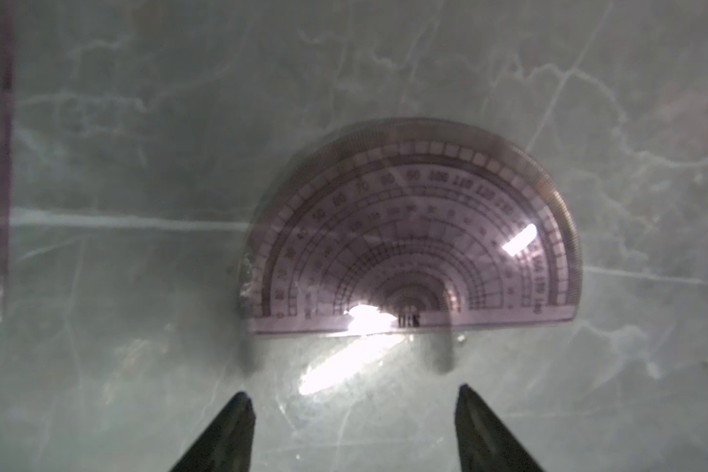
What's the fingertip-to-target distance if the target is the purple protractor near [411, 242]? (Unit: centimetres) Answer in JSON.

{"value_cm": 4.9}

